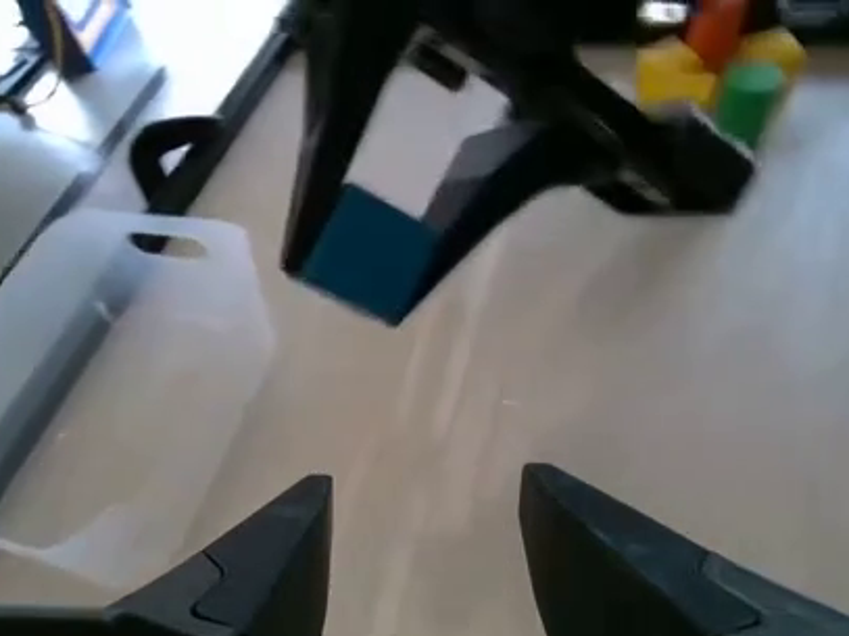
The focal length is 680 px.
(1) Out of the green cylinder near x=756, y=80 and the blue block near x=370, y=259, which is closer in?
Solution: blue block
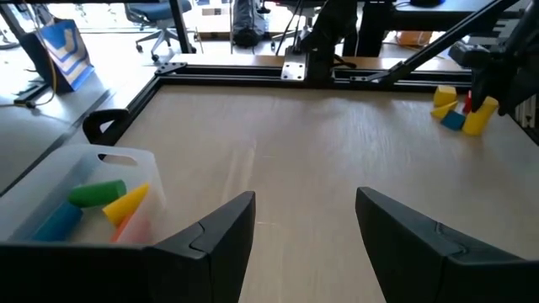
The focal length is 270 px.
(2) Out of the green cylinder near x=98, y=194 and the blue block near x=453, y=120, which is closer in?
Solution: green cylinder
